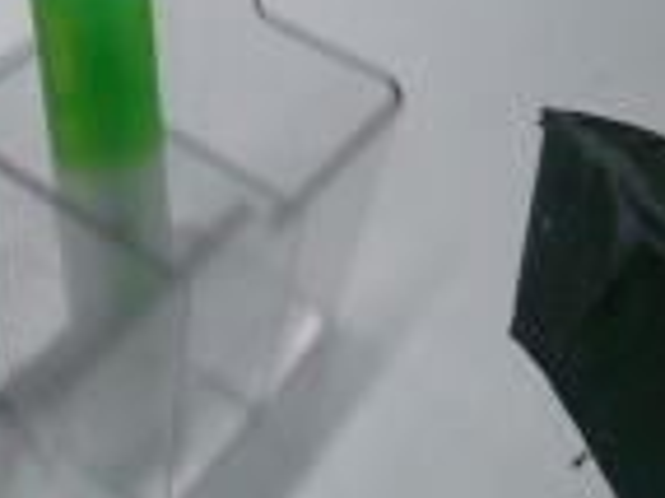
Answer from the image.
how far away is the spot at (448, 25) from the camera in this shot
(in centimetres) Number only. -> 40.7
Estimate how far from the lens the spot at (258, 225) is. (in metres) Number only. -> 0.200
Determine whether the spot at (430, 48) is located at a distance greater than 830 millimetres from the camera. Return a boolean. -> False
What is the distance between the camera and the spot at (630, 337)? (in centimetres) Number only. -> 10.1
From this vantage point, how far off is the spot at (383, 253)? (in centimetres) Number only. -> 32.0
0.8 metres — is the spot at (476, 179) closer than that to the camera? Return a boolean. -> True
